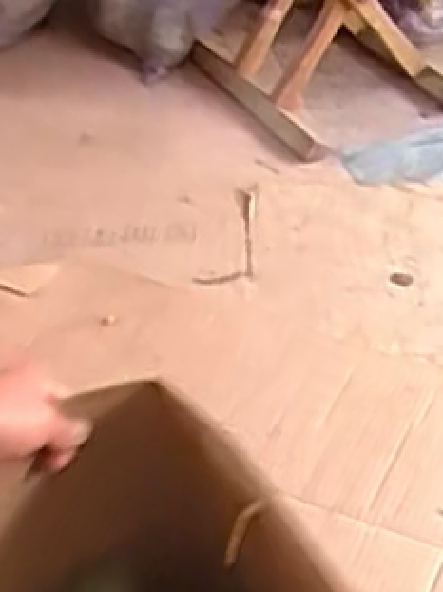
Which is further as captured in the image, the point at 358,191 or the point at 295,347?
the point at 358,191

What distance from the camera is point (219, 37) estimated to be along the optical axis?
66.46 inches

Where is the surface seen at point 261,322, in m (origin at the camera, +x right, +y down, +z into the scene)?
(0.042, 0.028, 1.138)

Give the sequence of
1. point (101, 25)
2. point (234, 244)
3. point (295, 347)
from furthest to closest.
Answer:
point (101, 25)
point (234, 244)
point (295, 347)

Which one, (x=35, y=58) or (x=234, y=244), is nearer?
(x=234, y=244)

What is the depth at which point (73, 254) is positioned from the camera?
1.288 m

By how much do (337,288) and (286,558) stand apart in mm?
577

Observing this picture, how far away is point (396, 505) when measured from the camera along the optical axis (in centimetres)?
94.1

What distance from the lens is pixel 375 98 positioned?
1.523 meters

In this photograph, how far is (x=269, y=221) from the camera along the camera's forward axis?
1.277m

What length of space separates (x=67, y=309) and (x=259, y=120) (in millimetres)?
440

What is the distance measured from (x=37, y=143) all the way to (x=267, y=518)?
99.2 cm

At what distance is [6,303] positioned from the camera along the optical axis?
119.0 centimetres

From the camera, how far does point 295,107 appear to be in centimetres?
148.6

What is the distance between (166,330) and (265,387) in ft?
0.451

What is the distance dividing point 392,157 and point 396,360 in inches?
14.26

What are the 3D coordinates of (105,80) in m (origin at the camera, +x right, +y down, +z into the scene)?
(-0.169, -0.316, 1.645)

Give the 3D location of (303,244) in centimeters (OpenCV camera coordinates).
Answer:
(9.1, -5.7, 121.4)

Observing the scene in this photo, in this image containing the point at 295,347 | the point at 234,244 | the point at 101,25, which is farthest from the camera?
the point at 101,25

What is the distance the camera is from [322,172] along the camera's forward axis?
1.357 metres

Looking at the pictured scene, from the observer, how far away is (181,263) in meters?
1.239

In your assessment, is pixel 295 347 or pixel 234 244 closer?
pixel 295 347

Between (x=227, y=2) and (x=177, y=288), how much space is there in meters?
0.676
